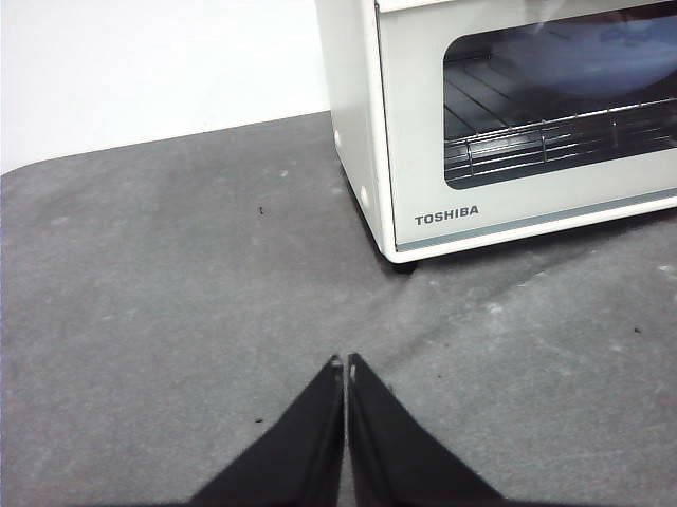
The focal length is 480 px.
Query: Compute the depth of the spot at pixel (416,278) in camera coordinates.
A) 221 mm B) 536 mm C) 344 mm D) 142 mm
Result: C) 344 mm
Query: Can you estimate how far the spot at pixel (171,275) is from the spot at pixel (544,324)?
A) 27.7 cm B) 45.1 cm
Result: A) 27.7 cm
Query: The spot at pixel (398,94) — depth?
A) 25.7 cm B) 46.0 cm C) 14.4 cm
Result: A) 25.7 cm
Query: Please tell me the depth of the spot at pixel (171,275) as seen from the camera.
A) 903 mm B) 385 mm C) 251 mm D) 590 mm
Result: B) 385 mm
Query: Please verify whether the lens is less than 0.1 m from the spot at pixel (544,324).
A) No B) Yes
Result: A) No
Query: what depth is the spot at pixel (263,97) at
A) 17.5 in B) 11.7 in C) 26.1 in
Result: C) 26.1 in
